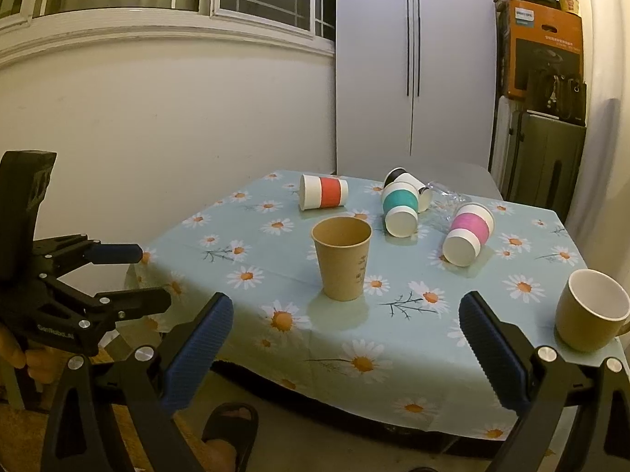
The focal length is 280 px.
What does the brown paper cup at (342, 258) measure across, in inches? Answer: 2.2 in.
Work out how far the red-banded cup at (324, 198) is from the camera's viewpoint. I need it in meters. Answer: 0.548 m.
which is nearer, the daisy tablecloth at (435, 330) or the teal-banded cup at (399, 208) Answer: The daisy tablecloth.
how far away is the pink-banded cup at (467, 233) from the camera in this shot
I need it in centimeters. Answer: 37.4 cm.
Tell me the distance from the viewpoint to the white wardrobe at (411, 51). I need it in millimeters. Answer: 1414 mm.
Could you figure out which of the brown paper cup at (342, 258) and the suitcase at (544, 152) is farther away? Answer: The suitcase.
